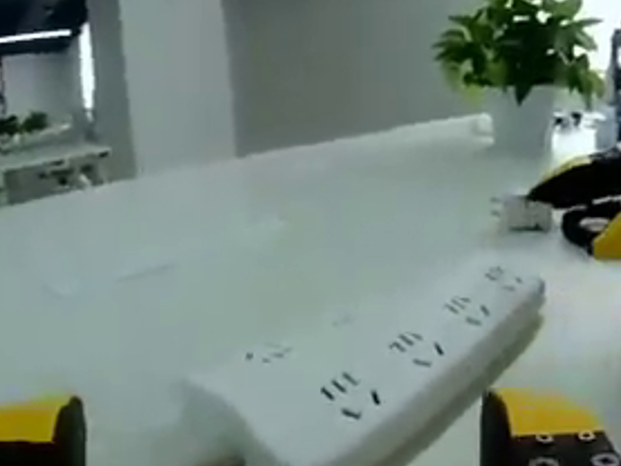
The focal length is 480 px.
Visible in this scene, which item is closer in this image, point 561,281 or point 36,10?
point 561,281

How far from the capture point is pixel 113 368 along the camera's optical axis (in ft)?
0.86

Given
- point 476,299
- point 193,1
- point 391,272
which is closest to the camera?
point 476,299

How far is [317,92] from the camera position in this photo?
3.23 meters

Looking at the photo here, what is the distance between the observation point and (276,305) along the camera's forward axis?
33.6 cm

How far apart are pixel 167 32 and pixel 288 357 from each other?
10.152 feet

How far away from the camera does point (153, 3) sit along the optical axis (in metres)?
2.71

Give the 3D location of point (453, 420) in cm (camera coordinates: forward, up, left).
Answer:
(20.0, -8.7, -6.6)

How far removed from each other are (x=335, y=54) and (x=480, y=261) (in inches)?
117.61

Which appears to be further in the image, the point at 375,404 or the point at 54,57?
the point at 54,57

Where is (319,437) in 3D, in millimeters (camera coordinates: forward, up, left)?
(164, -76, -4)

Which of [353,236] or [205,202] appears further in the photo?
[205,202]

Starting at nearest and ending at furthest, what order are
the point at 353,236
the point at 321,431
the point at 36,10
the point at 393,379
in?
the point at 321,431 → the point at 393,379 → the point at 353,236 → the point at 36,10

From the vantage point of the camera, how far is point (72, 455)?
0.08 meters

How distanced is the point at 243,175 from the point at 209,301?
0.53 meters

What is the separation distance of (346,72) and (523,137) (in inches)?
90.00

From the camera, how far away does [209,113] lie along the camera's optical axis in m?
3.19

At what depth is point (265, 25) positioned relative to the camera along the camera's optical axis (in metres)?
3.37

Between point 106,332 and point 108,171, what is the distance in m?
3.22

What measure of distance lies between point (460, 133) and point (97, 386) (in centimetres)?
111.6

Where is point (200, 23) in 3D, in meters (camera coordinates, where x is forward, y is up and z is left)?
(2.975, 1.433, 0.744)

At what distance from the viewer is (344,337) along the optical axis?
22.2 centimetres

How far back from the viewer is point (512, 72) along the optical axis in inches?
32.95
